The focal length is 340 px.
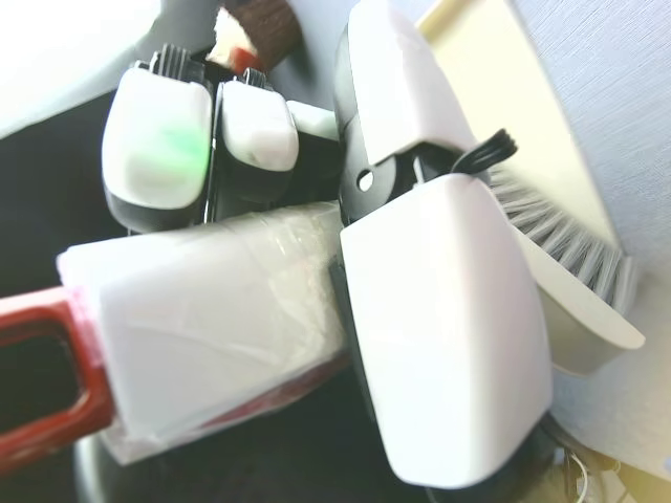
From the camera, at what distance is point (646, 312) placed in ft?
0.60

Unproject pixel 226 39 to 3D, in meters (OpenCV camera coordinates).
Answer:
(-0.102, -0.213, 0.298)

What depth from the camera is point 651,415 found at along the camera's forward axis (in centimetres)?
22.5

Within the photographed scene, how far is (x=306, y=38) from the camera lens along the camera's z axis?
0.32 meters

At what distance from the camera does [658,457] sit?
244 mm

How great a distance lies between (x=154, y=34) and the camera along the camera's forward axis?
1.047 ft

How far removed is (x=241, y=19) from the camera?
0.29m

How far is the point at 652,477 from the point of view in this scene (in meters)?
0.26

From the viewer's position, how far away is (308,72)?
34.9 cm

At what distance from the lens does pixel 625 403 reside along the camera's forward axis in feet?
0.79
